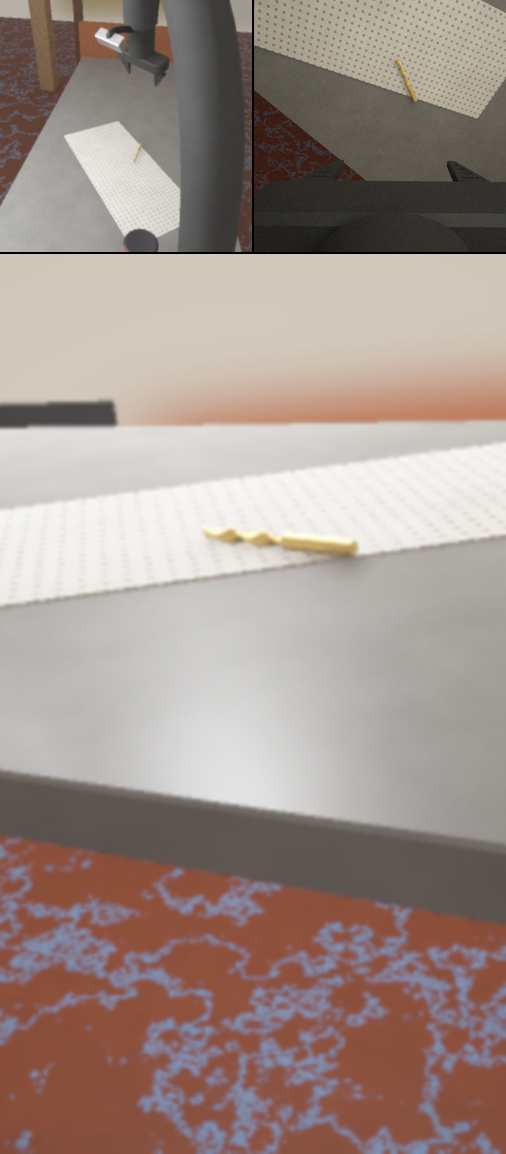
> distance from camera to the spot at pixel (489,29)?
About 37.5 centimeters.
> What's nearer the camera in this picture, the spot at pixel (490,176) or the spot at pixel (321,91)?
The spot at pixel (321,91) is the nearer one.
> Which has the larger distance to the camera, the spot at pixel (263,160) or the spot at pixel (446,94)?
The farther one is the spot at pixel (263,160).
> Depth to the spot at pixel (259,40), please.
Roughly 39.4 centimeters from the viewpoint.
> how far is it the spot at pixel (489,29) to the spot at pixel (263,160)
Somewhere around 181.2 centimeters.
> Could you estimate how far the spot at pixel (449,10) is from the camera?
36.0 centimeters or so.
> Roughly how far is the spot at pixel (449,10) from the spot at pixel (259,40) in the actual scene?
I'd say 33.0 centimeters.
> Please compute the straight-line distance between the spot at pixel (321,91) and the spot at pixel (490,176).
Approximately 51.4 centimeters.
